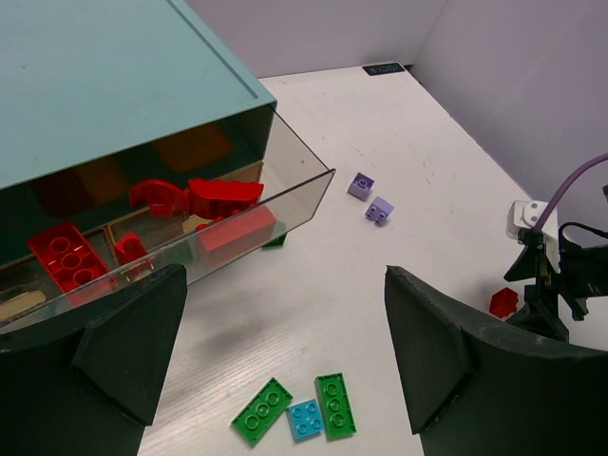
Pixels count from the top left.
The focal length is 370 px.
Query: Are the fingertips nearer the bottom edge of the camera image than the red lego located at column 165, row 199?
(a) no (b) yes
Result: (b)
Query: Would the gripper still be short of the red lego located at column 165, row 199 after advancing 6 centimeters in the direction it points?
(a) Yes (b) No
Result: (a)
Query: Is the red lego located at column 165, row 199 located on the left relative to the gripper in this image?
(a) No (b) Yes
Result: (b)
